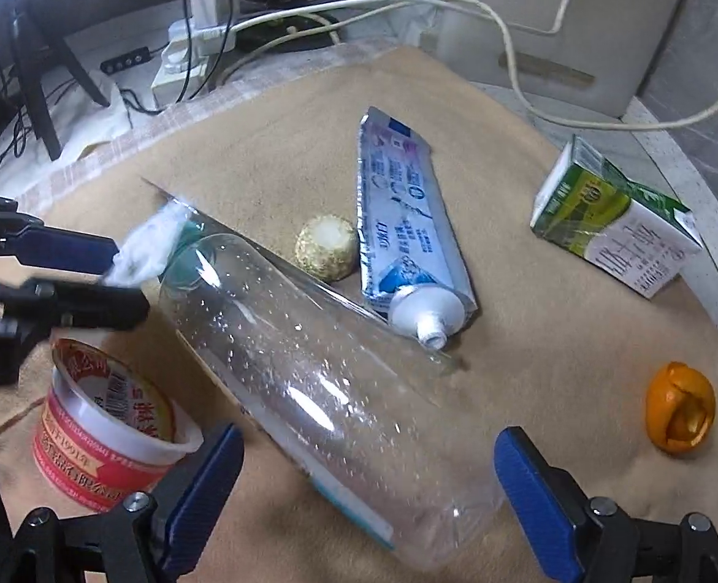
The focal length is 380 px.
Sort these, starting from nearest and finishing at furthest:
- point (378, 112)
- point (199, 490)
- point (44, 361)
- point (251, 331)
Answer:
point (199, 490) < point (251, 331) < point (44, 361) < point (378, 112)

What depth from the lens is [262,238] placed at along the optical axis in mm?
213

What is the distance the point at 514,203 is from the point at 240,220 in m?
0.183

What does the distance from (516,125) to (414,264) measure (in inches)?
7.66

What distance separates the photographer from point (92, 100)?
0.311 meters

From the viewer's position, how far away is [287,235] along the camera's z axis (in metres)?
0.216

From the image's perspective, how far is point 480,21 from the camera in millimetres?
303

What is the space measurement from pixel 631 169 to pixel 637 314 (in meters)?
0.215

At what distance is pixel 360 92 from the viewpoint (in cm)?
29.8

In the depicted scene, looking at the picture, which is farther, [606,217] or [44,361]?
[606,217]

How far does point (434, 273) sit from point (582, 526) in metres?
0.150

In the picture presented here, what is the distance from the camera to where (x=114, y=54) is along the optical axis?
0.382 m

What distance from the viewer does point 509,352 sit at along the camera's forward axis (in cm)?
19.1

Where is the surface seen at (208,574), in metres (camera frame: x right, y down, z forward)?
(-0.066, 0.119, 0.119)

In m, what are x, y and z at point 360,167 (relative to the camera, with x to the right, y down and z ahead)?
(0.001, -0.080, 0.235)

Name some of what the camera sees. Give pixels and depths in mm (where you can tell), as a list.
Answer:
- round beige ball (327,246): 192 mm
- toothpaste tube (406,241): 211 mm
- tissue (148,246)
- green carton (618,225): 192 mm
- tan cloth (547,364): 189 mm
- orange peel (679,409): 149 mm

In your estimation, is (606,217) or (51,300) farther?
(606,217)

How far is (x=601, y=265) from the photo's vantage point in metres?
0.223
